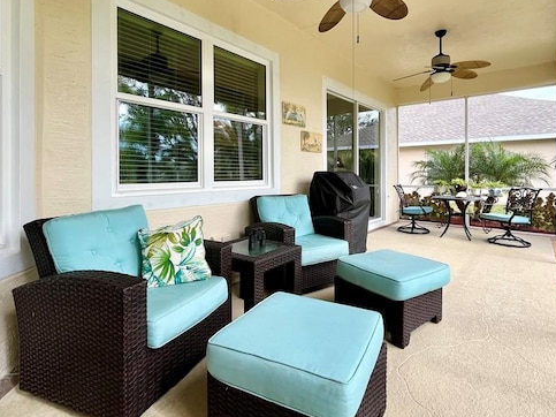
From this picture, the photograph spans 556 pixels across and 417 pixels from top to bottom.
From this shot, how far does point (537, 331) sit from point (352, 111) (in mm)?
4108

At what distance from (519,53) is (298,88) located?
365cm

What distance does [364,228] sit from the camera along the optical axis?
11.9 ft

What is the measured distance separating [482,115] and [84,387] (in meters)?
7.95

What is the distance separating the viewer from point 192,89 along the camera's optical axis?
9.46ft

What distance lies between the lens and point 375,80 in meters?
5.79

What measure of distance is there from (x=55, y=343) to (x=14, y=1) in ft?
6.10

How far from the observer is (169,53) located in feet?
8.89

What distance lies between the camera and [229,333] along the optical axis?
1333 millimetres

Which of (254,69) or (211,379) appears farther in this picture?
(254,69)

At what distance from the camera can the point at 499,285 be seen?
3.00 metres

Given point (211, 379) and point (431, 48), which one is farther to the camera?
point (431, 48)

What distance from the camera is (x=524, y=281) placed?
3075mm

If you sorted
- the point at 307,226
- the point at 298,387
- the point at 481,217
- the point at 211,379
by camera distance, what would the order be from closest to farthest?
the point at 298,387 < the point at 211,379 < the point at 307,226 < the point at 481,217

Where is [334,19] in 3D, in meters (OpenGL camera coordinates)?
(0.51, 1.73, -2.72)

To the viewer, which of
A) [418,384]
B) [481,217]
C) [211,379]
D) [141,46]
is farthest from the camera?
[481,217]

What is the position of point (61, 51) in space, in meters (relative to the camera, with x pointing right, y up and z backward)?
(-1.40, 1.03, -2.05)

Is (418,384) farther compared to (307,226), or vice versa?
(307,226)

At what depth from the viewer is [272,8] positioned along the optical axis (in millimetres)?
3441

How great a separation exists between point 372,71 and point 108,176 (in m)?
4.91

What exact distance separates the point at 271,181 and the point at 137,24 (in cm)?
195

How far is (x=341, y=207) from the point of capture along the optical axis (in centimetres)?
360

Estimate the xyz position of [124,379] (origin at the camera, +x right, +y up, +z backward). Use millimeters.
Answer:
(-638, -710, -1409)
